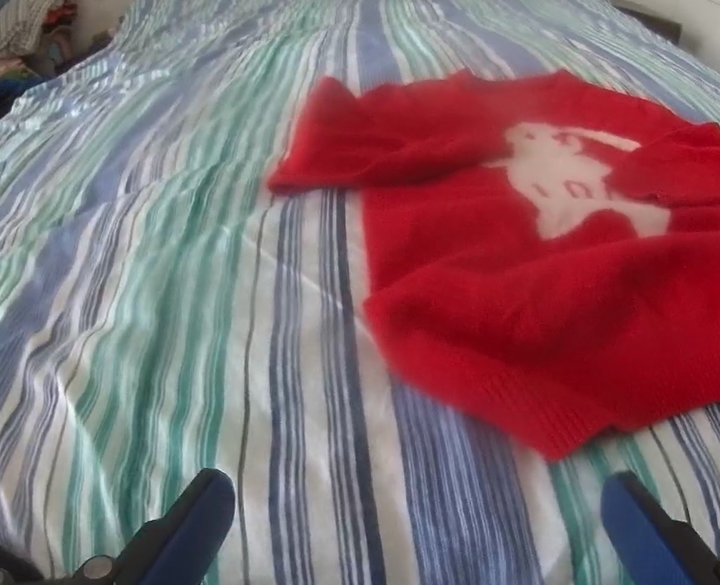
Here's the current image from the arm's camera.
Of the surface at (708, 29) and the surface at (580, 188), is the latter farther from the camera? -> No
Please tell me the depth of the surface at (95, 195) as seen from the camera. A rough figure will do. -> 38 cm from the camera.
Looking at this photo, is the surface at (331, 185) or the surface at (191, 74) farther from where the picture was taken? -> The surface at (191, 74) is further.
